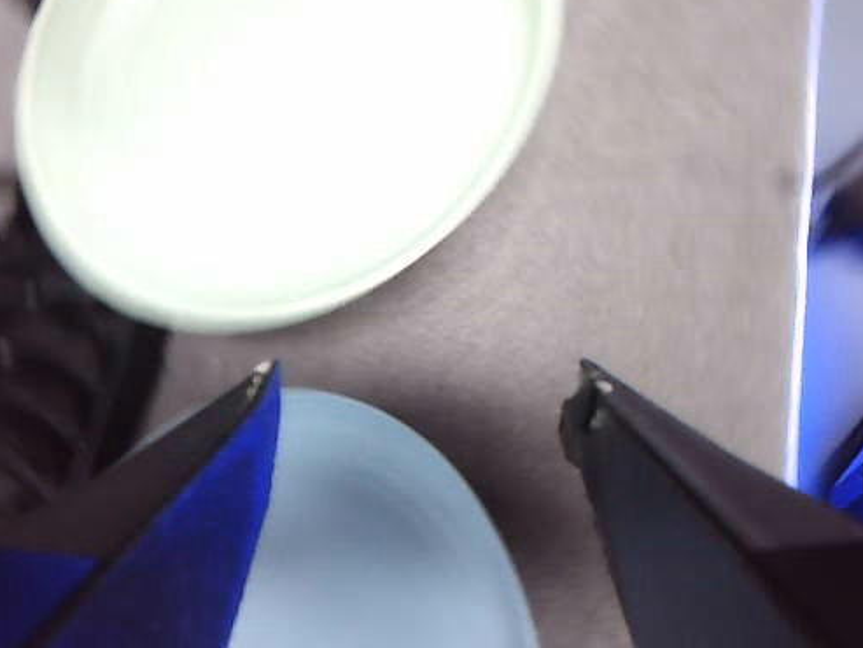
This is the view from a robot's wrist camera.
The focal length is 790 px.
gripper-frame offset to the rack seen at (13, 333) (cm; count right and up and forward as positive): -17.6, -8.8, 19.5
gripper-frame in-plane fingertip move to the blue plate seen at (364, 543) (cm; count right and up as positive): -2.5, -14.4
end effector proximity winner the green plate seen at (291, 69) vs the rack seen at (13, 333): green plate
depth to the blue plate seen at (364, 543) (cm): 29.8
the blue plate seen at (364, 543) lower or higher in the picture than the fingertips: lower
